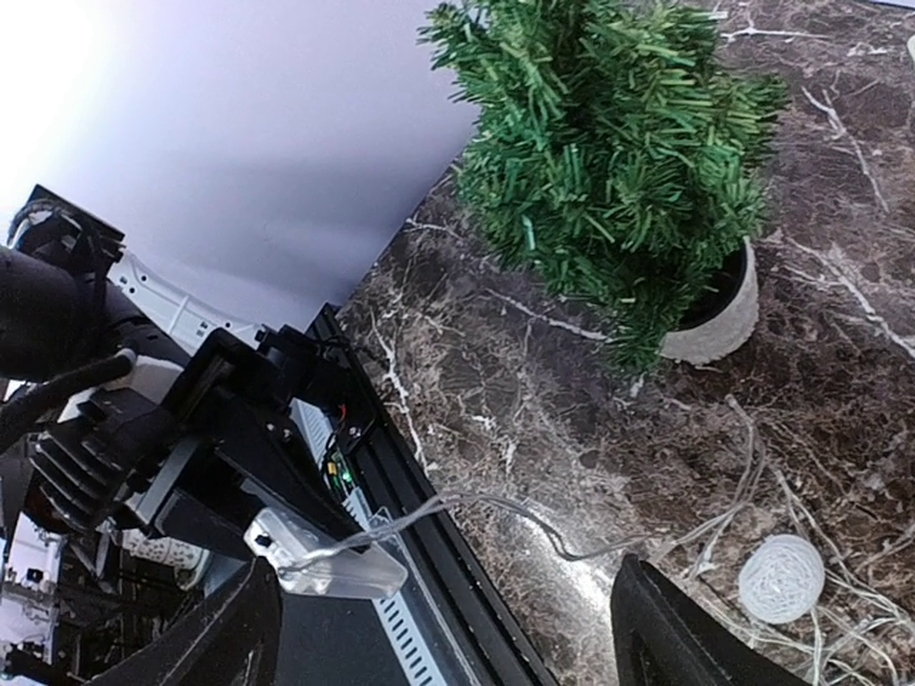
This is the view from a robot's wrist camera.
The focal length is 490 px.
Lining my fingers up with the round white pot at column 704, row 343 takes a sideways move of one hundred sixty-nine millimetres to the right.
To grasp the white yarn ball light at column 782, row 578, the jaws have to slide right.
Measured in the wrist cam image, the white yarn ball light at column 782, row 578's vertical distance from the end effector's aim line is one hundred twelve millimetres down.
